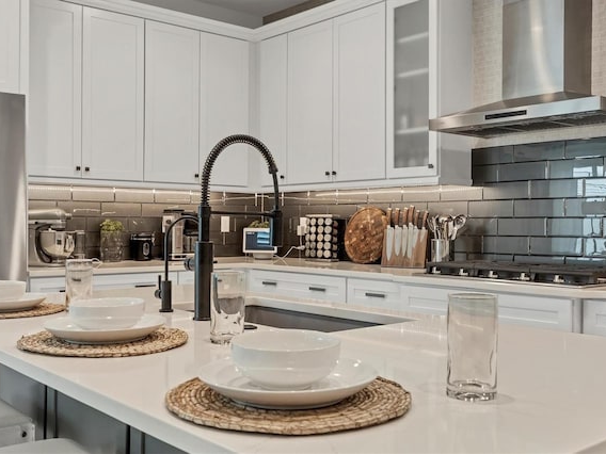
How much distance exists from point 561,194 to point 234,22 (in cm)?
297

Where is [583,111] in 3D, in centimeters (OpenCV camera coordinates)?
(125, -52, 320)

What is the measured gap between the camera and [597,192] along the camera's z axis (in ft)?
11.7

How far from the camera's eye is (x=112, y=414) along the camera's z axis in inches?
41.4

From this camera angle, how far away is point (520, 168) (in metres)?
3.94

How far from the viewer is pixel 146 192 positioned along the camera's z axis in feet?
16.4

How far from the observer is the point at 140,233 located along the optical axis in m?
4.87

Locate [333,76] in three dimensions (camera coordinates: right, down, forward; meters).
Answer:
(0.20, -0.97, 4.62)

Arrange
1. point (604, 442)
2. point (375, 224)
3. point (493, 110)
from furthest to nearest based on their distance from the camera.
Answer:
point (375, 224), point (493, 110), point (604, 442)

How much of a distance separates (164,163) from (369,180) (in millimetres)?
1366

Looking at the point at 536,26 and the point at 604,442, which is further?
the point at 536,26

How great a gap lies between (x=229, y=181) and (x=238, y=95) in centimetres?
63

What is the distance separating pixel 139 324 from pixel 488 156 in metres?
3.01

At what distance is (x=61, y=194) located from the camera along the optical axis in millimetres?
4632

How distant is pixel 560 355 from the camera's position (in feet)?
4.71

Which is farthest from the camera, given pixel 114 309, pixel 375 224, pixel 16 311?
pixel 375 224

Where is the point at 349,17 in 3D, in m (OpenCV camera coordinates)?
(0.29, -1.32, 4.51)

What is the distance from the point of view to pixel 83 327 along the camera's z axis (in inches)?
57.6

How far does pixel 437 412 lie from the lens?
3.20ft

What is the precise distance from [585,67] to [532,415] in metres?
3.04

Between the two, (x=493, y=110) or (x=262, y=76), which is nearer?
(x=493, y=110)

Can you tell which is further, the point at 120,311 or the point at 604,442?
the point at 120,311

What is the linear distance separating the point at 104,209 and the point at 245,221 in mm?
1243
